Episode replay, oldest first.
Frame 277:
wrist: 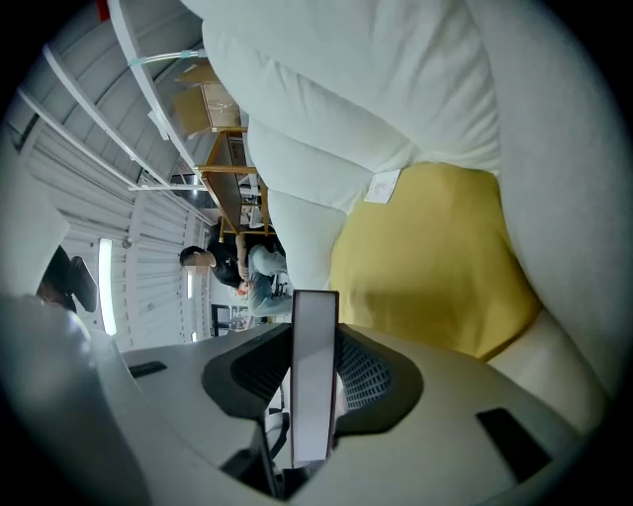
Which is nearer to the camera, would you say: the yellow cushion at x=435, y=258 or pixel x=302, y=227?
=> The yellow cushion at x=435, y=258
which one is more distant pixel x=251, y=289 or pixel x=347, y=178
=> Pixel x=251, y=289
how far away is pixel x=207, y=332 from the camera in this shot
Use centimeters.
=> 388.4 centimeters
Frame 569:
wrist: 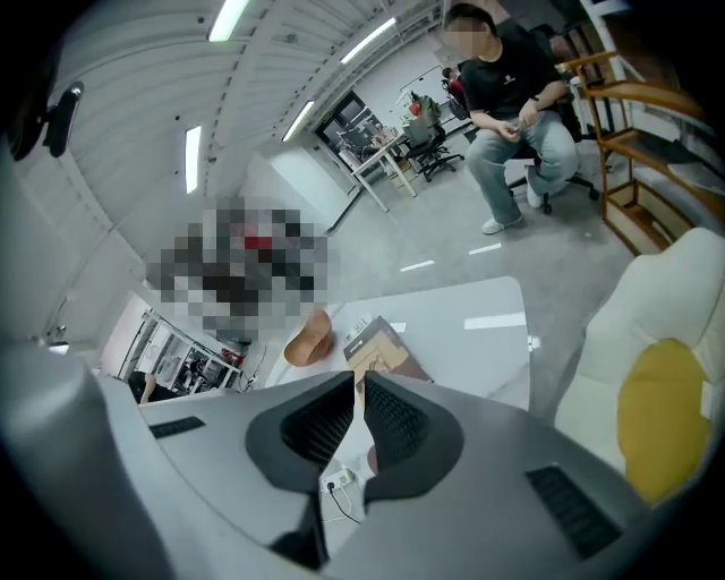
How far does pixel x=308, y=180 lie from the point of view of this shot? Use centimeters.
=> 374.8 centimeters
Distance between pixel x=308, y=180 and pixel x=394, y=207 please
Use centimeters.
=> 271.0 centimeters
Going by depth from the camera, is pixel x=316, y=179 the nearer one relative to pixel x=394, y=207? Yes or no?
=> No
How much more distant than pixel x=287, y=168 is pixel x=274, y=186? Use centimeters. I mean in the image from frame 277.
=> 8.8 centimeters
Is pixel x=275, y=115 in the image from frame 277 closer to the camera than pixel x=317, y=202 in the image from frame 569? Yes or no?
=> Yes
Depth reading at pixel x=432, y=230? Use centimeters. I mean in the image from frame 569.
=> 143.6 centimeters
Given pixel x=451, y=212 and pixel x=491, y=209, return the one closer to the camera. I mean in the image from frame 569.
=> Pixel x=491, y=209
